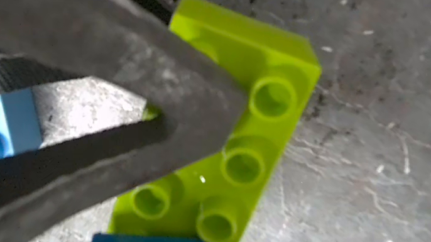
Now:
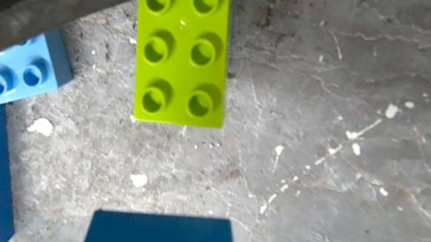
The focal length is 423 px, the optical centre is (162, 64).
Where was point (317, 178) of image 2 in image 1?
out of view
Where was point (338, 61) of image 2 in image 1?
[402, 176]
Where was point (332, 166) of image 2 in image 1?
out of view
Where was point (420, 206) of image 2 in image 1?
out of view
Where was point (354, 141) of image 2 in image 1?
out of view
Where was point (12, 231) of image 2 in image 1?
out of view
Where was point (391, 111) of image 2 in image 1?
out of view
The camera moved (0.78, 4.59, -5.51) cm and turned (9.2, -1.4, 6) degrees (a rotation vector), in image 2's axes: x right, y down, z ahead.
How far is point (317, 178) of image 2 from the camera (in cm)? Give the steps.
Match in image 1: out of view, so can't triangulate
Depth ≈ 18.7 cm
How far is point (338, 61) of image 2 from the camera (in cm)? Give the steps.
Match in image 1: (402, 176)
Lens distortion: small, but non-square pixels can throw off triangulation
Depth ≈ 17.9 cm
